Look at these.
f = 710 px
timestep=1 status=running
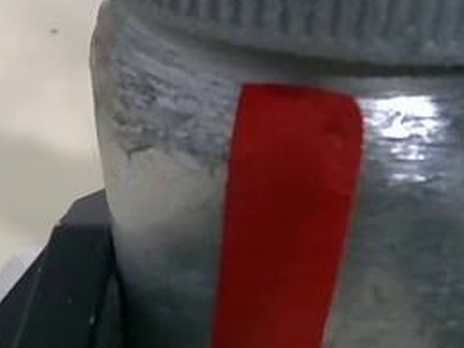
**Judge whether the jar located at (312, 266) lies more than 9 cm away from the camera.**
Nope

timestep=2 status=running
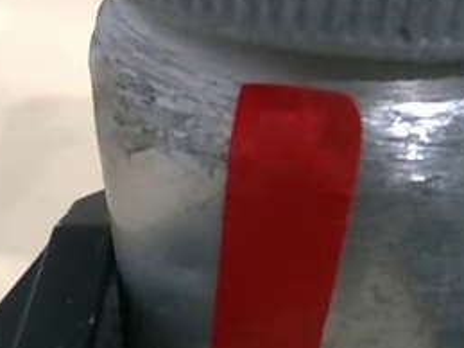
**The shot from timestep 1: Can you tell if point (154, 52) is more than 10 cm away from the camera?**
Nope

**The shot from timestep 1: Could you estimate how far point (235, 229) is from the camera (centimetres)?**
5.7 cm

